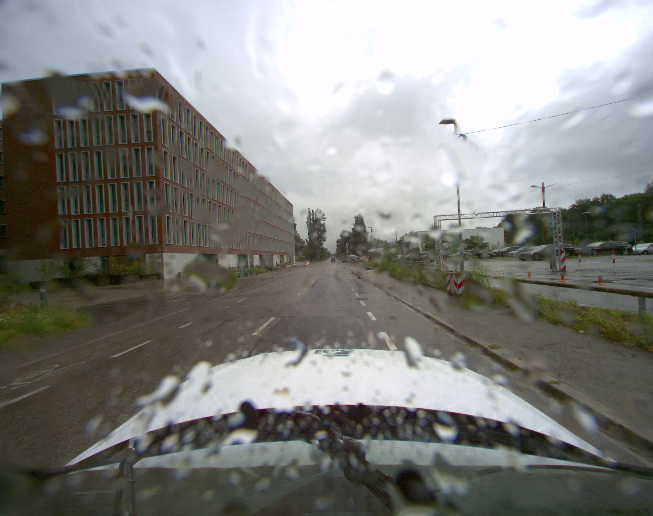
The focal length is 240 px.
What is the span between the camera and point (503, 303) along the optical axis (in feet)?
21.7

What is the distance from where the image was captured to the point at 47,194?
988 inches

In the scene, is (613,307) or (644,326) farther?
(613,307)

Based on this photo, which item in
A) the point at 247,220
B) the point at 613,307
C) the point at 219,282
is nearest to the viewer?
the point at 613,307

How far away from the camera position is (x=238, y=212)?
42427 mm

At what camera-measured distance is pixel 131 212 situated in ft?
80.9

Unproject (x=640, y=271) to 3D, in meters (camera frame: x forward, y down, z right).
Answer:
(10.87, 0.68, 13.76)

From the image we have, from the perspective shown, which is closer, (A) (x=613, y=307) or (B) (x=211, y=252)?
(A) (x=613, y=307)

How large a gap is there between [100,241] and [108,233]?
4.20ft

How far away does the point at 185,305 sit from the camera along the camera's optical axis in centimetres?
1019

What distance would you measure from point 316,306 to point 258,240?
45.9 m

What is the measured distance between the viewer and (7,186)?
83.6ft

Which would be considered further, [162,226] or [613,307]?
[162,226]

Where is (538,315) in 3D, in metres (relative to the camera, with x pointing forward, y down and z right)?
(5.32, 1.28, 4.53)

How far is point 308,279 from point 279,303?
1139 centimetres

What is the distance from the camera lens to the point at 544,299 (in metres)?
6.38

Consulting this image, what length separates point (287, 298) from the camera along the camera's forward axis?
1025 cm

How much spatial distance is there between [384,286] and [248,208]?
4035 centimetres

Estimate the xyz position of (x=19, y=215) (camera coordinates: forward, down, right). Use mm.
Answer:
(25279, -4235, -32286)

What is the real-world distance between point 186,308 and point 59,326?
3.48 metres

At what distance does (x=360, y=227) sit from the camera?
72167 mm

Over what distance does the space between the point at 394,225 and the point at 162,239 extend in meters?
23.5

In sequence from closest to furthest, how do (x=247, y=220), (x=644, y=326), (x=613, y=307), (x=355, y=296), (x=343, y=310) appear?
(x=644, y=326)
(x=613, y=307)
(x=343, y=310)
(x=355, y=296)
(x=247, y=220)
